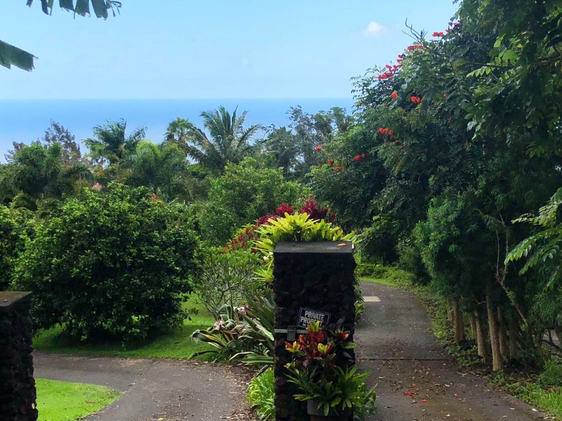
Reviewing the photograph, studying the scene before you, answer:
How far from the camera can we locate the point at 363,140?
19.0 metres

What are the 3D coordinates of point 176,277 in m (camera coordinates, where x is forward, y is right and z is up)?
(20.60, -2.28, -1.46)

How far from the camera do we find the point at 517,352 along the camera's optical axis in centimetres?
1767

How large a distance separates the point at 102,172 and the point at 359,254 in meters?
17.7

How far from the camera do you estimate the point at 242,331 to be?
694 inches

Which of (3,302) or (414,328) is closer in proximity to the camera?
(3,302)

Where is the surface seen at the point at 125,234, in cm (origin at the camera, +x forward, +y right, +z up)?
(2037, -334, -52)

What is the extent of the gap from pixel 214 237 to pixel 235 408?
17.1 meters

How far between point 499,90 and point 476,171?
5660 mm

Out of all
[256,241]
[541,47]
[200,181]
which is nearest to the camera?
[541,47]

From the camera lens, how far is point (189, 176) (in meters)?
42.1

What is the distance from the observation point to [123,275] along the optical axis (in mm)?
20198

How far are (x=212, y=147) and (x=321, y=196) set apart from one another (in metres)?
27.1

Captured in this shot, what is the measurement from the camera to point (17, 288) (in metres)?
20.8

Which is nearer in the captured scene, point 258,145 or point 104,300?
point 104,300

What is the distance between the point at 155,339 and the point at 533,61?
43.7ft

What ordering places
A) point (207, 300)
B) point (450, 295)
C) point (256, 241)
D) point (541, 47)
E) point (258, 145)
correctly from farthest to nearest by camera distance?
1. point (258, 145)
2. point (207, 300)
3. point (450, 295)
4. point (256, 241)
5. point (541, 47)

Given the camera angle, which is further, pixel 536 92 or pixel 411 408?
pixel 411 408

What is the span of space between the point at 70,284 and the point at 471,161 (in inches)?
376

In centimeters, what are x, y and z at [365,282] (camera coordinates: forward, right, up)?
(3454, 314, -267)

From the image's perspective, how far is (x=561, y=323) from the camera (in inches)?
640

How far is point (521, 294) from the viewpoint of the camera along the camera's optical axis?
1612 centimetres

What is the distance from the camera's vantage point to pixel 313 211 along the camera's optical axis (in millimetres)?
13493
